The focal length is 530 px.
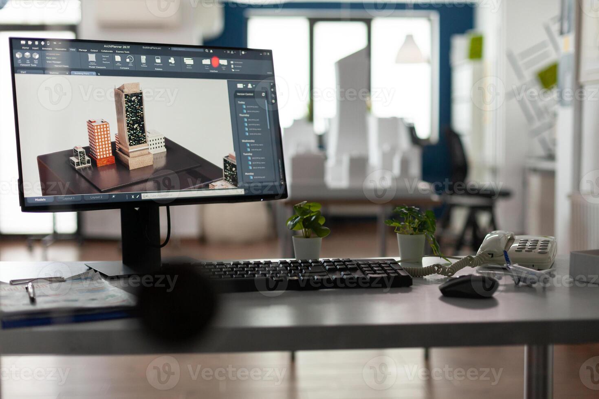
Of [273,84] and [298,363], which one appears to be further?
[298,363]

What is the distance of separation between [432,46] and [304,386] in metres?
5.69

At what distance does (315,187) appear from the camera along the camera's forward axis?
273 cm

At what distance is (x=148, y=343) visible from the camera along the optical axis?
28.8 inches

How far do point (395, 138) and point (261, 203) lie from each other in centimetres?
167

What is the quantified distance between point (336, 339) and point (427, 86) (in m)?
6.52

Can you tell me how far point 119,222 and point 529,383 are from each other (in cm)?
507

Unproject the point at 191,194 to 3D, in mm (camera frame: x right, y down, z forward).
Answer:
(-230, -11, 1132)

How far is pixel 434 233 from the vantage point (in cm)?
123

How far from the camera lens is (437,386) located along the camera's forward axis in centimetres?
208

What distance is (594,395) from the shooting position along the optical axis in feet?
6.52

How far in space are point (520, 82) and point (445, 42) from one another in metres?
1.49

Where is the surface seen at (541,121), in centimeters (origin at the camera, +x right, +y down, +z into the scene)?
(247, -80, 543)

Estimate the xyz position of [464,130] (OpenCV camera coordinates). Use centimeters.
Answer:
(195, -82, 630)

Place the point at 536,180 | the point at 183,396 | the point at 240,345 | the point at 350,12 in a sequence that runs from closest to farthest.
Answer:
the point at 240,345, the point at 183,396, the point at 536,180, the point at 350,12

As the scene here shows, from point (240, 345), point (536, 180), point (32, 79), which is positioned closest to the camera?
point (240, 345)

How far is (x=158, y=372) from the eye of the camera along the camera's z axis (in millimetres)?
2244

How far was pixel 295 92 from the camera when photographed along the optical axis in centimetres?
674

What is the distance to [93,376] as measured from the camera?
217cm

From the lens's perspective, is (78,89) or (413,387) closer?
(78,89)

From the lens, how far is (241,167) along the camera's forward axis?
1183mm

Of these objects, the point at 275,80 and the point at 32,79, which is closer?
the point at 32,79

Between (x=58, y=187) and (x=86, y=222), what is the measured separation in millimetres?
4766
